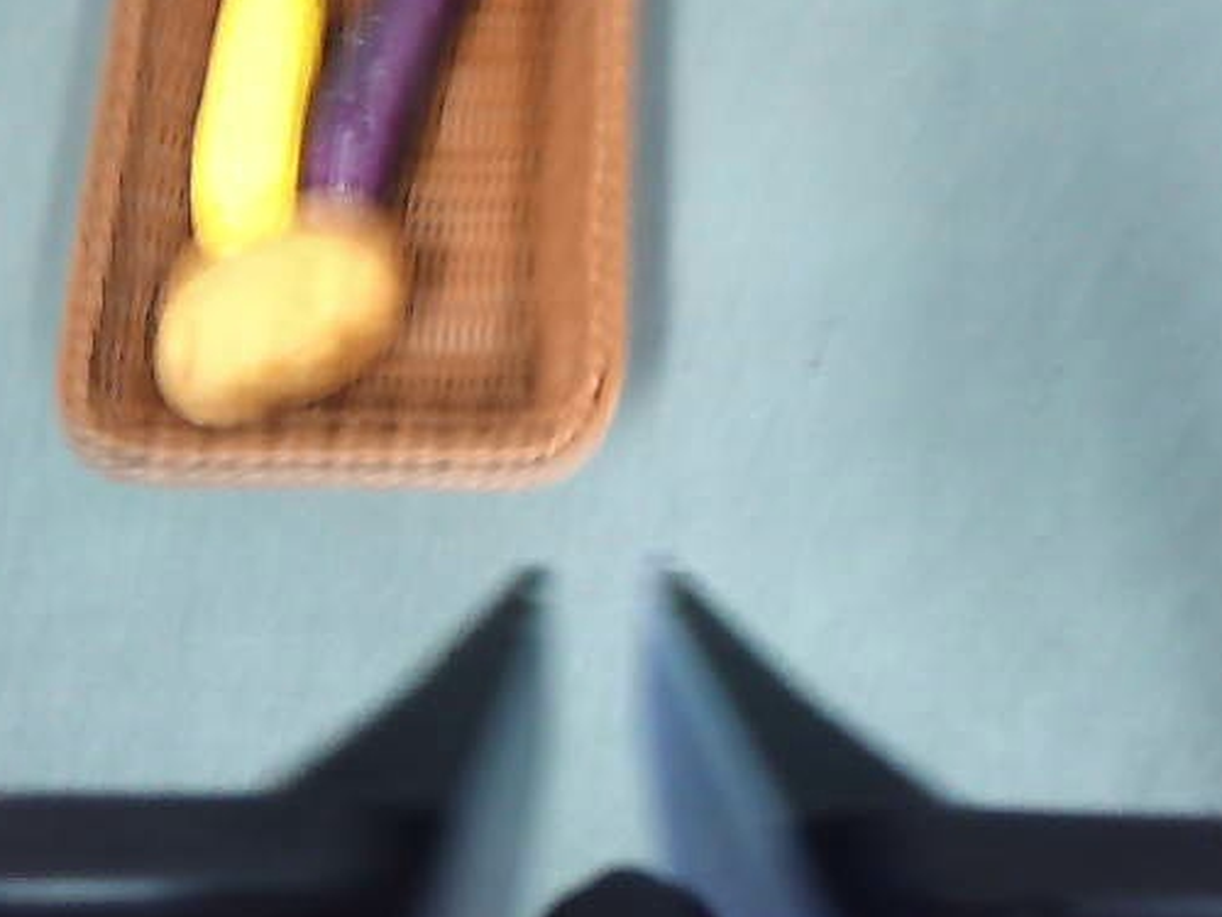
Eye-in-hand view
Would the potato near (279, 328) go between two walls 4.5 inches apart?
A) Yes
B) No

A

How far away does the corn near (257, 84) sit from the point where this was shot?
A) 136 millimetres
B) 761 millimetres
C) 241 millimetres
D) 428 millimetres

D

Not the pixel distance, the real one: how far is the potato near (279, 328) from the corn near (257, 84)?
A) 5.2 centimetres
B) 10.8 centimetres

B

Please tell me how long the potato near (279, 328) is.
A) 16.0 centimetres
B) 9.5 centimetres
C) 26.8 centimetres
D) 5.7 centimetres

B

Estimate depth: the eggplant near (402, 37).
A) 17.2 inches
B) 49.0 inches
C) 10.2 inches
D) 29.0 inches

A

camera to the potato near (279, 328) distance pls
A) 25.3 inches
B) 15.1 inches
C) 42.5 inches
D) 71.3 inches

B

